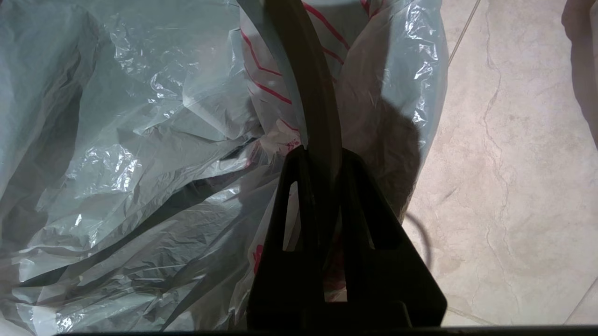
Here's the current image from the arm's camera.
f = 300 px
From the viewpoint of this photo, the spot at x=588, y=119 is 33.5 centimeters away.
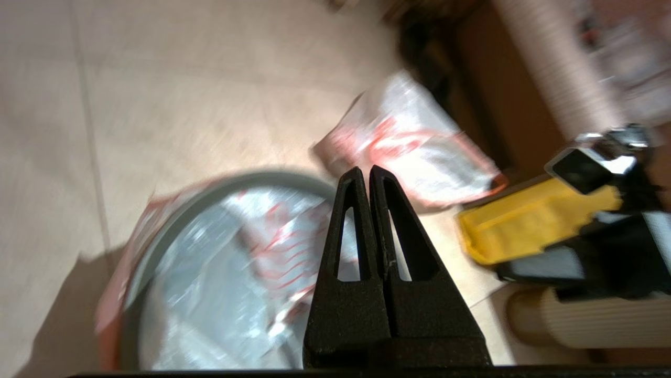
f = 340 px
From the viewpoint of this photo, the full bag at x=414, y=141 is 71.3 centimeters away.
